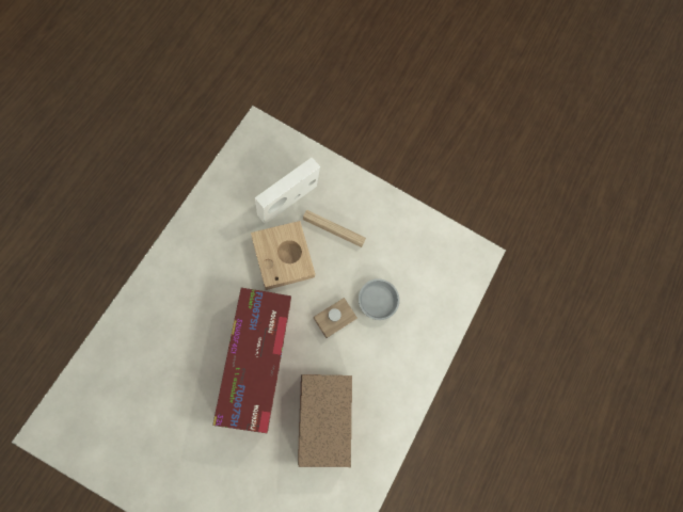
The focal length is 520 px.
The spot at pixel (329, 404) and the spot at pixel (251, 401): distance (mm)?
127
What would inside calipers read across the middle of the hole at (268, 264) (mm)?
19
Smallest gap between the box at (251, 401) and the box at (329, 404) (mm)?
39
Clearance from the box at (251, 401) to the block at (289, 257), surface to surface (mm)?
15
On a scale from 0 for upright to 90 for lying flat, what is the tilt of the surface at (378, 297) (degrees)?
90
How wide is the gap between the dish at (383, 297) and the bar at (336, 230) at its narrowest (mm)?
68
